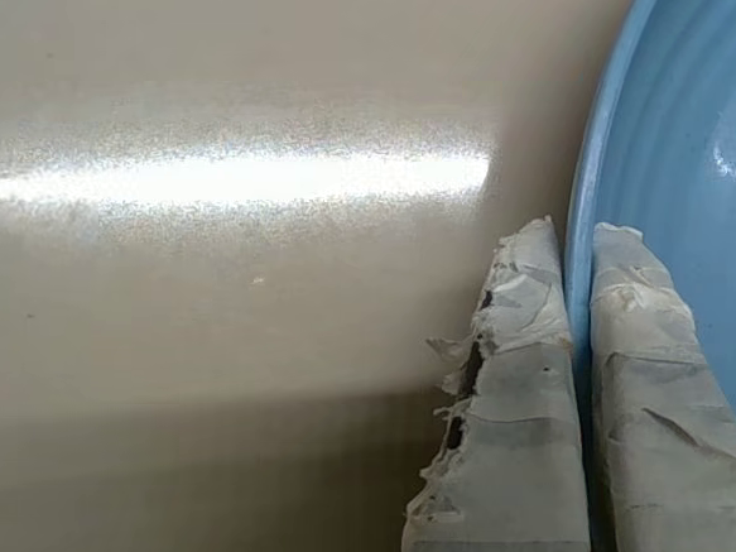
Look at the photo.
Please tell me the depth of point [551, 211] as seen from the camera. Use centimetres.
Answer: 14.2
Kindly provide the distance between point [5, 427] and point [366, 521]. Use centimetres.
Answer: 5.6
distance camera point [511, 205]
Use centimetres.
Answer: 14.2
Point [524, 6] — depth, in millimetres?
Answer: 145
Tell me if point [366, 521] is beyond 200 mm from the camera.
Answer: nope
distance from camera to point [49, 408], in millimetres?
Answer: 132
